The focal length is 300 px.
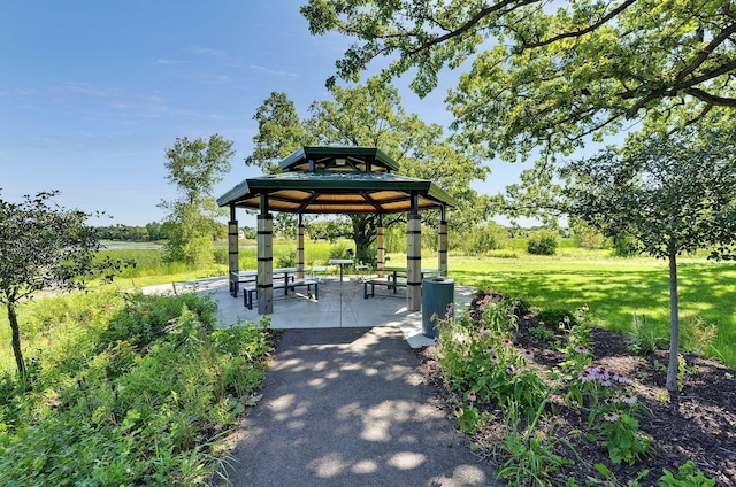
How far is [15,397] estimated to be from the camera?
356cm

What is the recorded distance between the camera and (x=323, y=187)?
19.2ft

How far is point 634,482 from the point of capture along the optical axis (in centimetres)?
188

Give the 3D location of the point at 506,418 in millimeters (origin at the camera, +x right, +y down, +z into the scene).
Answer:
(1241, 1570, 2727)

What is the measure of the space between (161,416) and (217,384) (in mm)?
902

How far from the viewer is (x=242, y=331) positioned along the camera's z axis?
14.3 ft

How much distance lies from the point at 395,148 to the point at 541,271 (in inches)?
360

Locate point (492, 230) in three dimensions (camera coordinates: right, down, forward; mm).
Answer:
(11417, -1210, 27859)

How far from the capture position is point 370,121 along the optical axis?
1425 centimetres

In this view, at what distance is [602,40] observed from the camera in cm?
647

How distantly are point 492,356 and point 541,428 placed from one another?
2.35 ft

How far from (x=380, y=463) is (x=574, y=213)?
344cm

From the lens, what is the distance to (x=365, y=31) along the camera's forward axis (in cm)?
671

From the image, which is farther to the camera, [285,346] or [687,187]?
[285,346]

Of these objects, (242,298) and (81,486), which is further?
(242,298)

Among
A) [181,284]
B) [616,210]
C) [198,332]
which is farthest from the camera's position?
[181,284]

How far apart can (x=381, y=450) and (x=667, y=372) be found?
3.39m

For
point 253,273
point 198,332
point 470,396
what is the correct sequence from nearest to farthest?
point 470,396, point 198,332, point 253,273

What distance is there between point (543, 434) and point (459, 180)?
12.5 meters

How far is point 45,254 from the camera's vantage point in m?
4.30

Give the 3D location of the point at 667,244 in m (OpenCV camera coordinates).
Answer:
(3.08, 0.01, 3.13)

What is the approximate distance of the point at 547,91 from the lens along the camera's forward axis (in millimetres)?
8570

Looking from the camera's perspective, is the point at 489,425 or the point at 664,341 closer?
the point at 489,425
